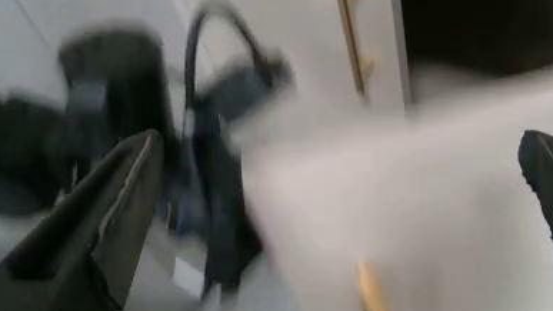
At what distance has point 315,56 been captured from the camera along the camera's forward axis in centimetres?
59.7

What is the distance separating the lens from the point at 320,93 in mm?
646

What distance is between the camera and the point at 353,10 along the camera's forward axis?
49.2 centimetres

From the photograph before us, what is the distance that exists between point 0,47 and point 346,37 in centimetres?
46.2

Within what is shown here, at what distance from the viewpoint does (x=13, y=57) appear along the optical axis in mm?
663

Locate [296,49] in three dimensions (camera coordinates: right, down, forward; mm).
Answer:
(28, -138, 615)

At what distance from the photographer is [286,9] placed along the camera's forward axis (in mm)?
572

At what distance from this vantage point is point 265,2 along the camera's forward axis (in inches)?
23.22

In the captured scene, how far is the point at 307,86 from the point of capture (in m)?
0.657

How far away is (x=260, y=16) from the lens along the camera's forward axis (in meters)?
0.617

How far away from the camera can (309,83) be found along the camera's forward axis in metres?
0.648

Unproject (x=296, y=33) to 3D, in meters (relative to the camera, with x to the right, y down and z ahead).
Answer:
(0.027, -0.153, 0.590)

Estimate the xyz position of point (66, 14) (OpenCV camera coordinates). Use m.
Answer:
(-0.292, -0.197, 0.682)
